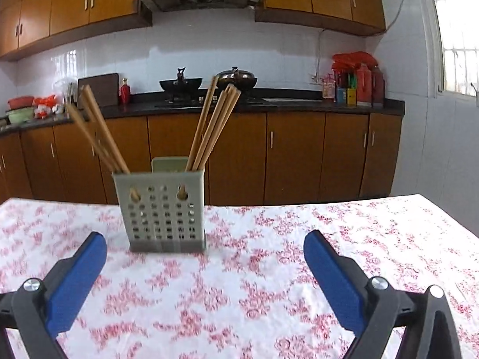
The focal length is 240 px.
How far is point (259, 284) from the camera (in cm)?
28.7
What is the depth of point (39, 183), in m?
1.57
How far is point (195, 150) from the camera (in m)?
0.30
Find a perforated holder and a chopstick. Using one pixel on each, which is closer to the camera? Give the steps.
Perforated holder: pixel (162, 206), depth ≈ 33.0 cm
Chopstick: pixel (90, 106), depth ≈ 26.2 cm
Depths: 26.2 < 33.0
Answer: chopstick
